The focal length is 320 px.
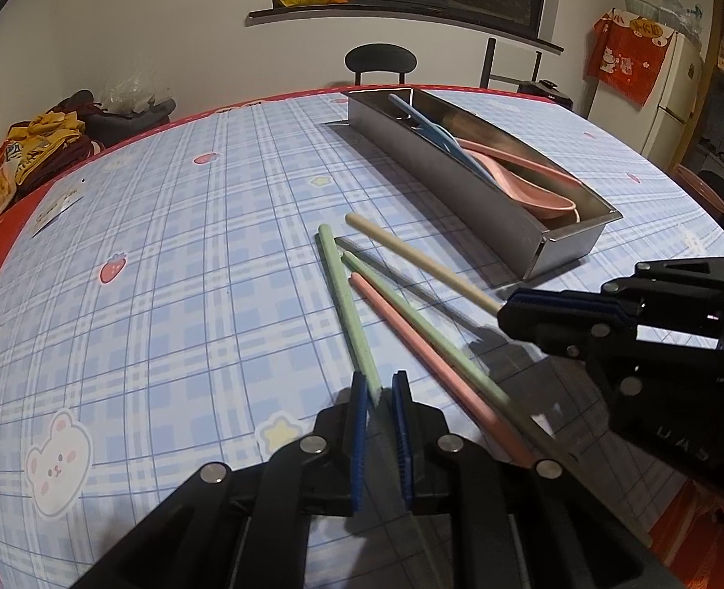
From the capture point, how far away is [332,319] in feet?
0.507

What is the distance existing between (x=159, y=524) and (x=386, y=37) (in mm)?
1427

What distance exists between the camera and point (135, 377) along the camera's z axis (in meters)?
0.128

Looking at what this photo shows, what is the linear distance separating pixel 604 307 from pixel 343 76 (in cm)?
130.9

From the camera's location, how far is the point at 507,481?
6.4 centimetres

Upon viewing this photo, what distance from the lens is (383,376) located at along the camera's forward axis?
134 mm

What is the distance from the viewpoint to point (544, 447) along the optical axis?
10.7 centimetres

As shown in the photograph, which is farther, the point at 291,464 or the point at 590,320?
the point at 590,320

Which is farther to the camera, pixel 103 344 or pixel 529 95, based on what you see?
pixel 529 95

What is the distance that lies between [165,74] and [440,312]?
1254mm

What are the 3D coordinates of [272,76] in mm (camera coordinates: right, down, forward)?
(-345, -815, 960)

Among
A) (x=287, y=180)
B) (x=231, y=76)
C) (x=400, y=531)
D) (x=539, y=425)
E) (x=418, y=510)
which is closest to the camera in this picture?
(x=418, y=510)

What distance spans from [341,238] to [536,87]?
1.421 metres

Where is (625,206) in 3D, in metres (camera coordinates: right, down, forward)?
(0.289, -0.101, 0.255)

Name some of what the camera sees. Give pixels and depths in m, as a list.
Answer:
- checked counter (170, 285): 0.168 m
- long steel tray (460, 191): 0.199 m
- light green chopstick (346, 305): 0.155 m
- black stool (380, 62): 0.896 m
- pink chopstick (429, 357): 0.138 m

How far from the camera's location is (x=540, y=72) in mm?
1231

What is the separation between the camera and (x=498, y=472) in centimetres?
6.3

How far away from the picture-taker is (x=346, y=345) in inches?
5.69
